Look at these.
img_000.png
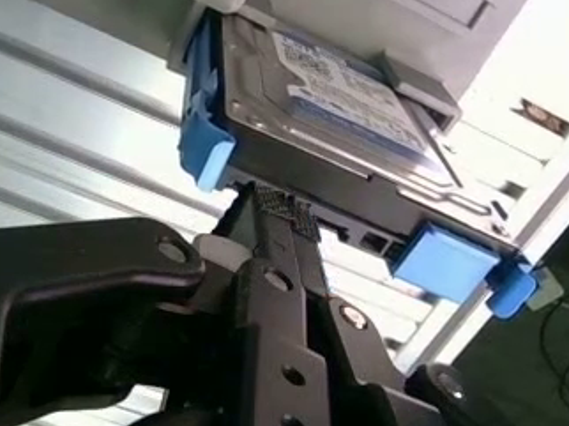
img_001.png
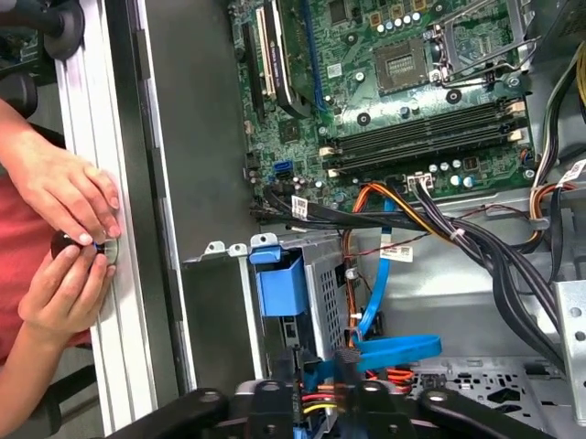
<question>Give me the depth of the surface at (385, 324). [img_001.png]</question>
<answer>34.1 centimetres from the camera.</answer>
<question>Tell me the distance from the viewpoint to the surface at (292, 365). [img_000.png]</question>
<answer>The camera is 9.5 centimetres from the surface at (292, 365).</answer>
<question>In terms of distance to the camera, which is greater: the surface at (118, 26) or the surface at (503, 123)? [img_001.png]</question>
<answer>The surface at (503, 123) is further.</answer>
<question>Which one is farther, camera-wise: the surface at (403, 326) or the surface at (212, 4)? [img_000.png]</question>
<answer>The surface at (403, 326) is the more distant one.</answer>
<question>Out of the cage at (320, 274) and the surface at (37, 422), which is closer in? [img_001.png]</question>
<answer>The cage at (320, 274) sits closer.</answer>
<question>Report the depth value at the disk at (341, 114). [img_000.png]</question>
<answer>Close to 24.5 centimetres.</answer>
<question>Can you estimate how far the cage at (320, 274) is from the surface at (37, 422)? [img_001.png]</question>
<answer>Estimated: 67.0 centimetres.</answer>
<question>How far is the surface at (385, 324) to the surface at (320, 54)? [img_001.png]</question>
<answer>It's about 26.2 centimetres.</answer>
